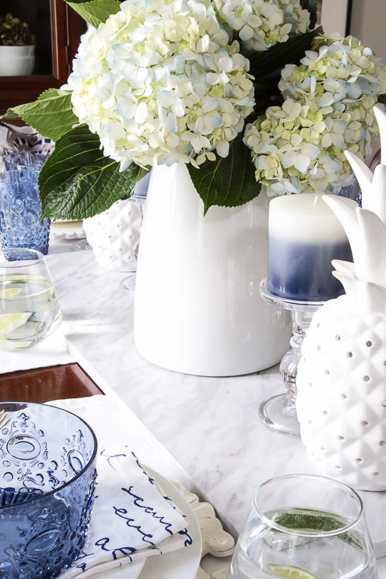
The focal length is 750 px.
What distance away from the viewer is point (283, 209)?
70 centimetres

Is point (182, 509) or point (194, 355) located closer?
point (182, 509)

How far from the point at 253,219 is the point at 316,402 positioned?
0.26 meters

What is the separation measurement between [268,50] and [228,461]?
409 millimetres

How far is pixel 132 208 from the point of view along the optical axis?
1.14 m

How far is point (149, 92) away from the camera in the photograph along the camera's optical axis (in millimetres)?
681

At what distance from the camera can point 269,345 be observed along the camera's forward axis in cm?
87

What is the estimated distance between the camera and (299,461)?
69 cm

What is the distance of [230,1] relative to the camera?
0.70m

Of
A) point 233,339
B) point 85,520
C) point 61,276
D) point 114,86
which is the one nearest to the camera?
point 85,520

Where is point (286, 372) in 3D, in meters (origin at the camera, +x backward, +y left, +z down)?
(-0.76, -0.09, 0.08)

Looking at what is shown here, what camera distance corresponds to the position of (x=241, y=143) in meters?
0.78

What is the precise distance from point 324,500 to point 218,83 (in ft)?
1.30

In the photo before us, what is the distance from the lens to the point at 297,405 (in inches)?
26.1

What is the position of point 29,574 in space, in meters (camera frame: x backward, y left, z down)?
(-0.48, 0.10, 0.18)

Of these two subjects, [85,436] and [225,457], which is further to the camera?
[225,457]

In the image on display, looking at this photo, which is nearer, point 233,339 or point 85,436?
point 85,436

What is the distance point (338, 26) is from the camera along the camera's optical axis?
363cm

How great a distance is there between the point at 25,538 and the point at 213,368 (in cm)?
41

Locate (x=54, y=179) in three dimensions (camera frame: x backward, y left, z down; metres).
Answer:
(-0.82, 0.15, -0.12)

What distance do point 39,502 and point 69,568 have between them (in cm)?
7

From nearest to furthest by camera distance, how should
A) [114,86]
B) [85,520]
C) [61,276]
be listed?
[85,520]
[114,86]
[61,276]

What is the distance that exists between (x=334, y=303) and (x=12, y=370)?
1.40ft
